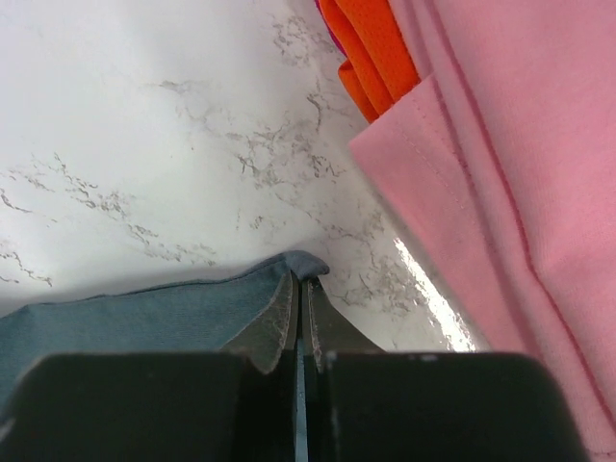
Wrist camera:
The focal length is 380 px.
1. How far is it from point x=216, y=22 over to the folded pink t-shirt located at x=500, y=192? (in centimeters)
12
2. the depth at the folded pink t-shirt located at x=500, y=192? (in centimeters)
9
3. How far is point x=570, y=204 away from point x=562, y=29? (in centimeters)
4
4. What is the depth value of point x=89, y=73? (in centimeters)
15
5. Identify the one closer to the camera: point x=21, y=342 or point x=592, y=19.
point x=592, y=19
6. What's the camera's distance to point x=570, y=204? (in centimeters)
8
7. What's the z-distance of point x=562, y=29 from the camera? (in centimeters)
8
